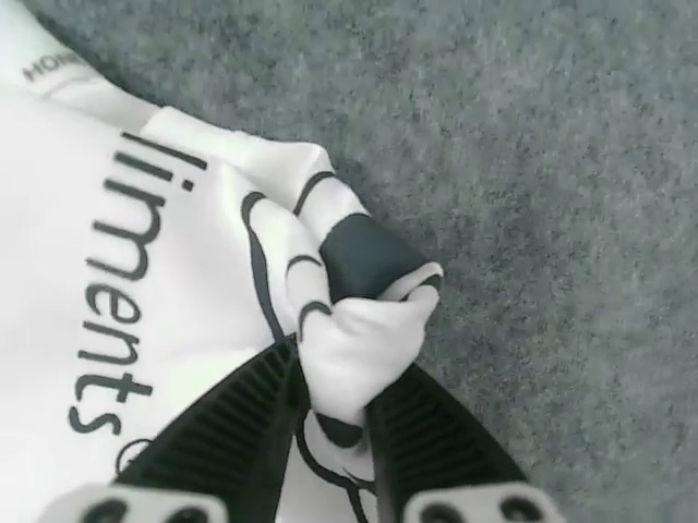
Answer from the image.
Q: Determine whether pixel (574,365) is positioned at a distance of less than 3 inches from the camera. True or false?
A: False.
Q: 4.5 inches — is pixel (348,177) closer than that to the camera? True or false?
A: False.
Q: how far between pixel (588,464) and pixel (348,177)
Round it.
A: About 6 inches.
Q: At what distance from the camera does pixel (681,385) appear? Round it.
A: About 8 inches.
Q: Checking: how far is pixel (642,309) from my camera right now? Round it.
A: About 8 inches.
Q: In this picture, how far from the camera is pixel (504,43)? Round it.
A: About 6 inches.
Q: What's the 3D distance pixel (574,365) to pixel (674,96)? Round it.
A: About 4 inches.
